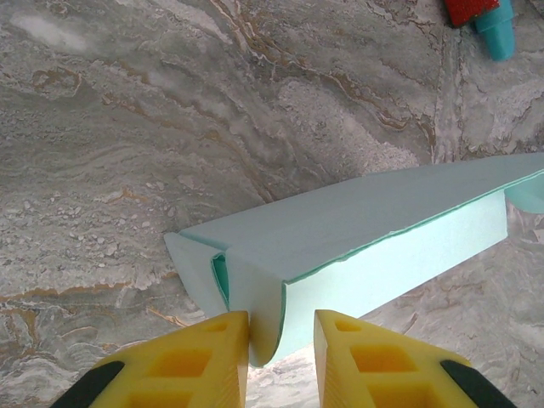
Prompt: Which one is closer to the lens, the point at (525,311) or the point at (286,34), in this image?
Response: the point at (286,34)

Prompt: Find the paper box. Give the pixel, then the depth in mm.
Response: (357,221), 120mm

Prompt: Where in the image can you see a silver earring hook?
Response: I can't see the silver earring hook here.

